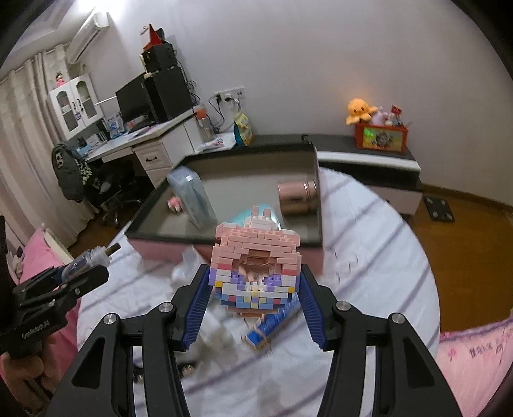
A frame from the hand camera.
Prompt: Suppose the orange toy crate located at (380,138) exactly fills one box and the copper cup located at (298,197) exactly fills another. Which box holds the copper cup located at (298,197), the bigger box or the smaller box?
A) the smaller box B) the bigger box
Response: A

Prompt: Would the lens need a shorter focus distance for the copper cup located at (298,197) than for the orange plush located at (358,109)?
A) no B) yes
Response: B

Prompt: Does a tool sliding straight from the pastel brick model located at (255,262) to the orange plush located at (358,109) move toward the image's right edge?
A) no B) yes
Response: B

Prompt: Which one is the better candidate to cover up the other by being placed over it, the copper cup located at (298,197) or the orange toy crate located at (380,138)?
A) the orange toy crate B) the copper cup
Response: A

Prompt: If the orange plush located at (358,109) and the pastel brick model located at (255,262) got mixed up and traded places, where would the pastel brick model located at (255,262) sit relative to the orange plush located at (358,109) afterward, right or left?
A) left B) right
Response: B

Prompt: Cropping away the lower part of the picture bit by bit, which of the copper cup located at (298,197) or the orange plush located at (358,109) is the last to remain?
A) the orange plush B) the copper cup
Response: A

